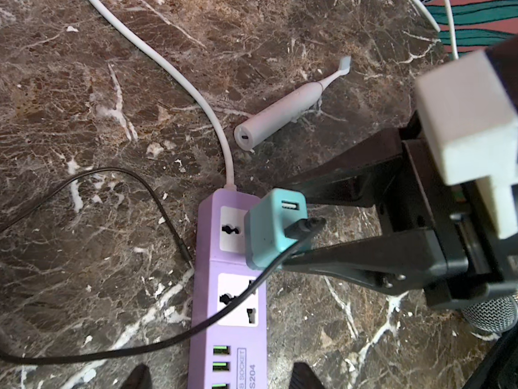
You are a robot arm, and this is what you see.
In the camera image, which side of the teal adapter at 279,209 is the hand on: right or left?

left

Image question: is the teal adapter at 279,209 up or down from the purple power strip at 228,351?

up

